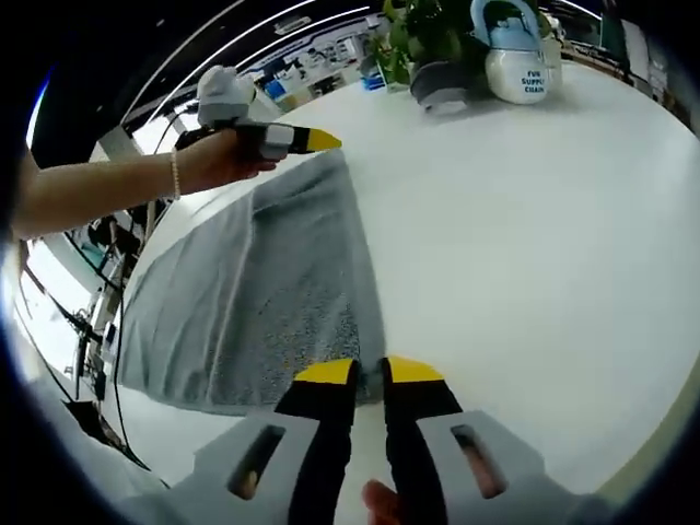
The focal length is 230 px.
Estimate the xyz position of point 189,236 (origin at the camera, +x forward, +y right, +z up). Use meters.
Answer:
(0.377, -0.355, 0.038)

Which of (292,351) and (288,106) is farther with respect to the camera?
(288,106)

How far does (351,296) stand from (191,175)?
0.21 metres

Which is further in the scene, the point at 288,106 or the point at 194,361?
the point at 288,106

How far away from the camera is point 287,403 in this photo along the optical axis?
0.227 feet

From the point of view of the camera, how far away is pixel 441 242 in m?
0.16

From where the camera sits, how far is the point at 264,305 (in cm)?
18.4

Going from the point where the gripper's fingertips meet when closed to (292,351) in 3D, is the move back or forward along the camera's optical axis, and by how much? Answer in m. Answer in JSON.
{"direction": "forward", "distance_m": 0.020}

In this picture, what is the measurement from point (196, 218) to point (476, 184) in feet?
1.82

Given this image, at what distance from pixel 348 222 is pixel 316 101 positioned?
81.5 centimetres

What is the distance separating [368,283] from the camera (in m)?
0.16

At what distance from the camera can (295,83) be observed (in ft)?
8.04

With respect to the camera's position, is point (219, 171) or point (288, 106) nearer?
point (219, 171)

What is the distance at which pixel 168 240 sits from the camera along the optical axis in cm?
46.9

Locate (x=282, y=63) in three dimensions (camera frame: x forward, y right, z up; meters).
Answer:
(4.020, -1.992, 4.759)

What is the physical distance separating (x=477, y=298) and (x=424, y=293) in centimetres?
3.4

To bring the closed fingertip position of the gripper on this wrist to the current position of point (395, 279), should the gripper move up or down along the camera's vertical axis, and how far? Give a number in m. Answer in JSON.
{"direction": "up", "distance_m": 0.039}

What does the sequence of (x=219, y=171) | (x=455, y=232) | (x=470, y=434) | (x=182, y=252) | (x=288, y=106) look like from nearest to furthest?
(x=470, y=434), (x=455, y=232), (x=219, y=171), (x=182, y=252), (x=288, y=106)

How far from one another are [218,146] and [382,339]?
24.9cm

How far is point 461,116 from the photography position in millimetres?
276

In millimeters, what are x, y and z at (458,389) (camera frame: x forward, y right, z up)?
(99, 50, -70)

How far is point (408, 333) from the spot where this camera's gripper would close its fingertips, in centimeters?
1.8

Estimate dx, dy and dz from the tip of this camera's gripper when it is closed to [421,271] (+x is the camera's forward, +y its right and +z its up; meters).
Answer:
(0.025, 0.028, 0.044)

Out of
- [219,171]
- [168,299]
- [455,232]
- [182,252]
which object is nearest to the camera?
[455,232]

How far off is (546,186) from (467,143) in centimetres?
10.9

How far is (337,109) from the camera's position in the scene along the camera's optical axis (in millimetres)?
515

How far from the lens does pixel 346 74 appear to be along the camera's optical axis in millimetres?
1963
